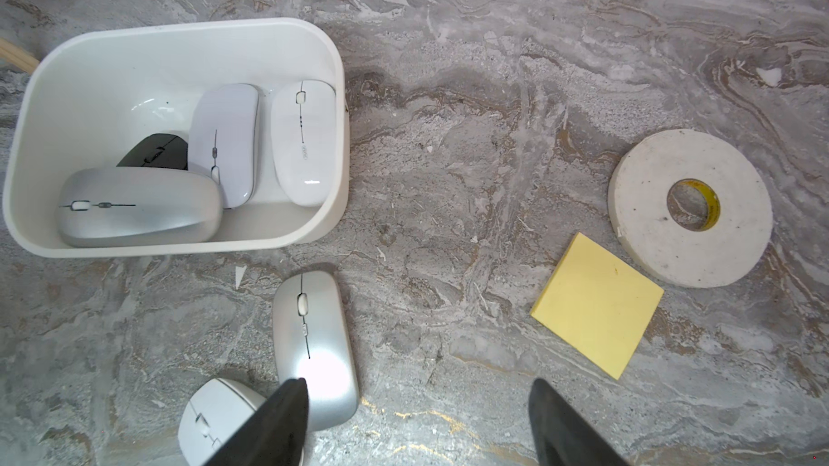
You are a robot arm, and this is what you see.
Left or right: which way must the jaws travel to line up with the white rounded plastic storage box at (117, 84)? left
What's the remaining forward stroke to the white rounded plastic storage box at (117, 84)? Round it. around 23 cm
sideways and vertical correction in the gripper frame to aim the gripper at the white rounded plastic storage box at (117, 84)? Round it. 27 cm left and 7 cm up
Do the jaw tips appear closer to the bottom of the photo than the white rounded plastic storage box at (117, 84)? yes
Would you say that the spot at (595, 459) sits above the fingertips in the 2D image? no
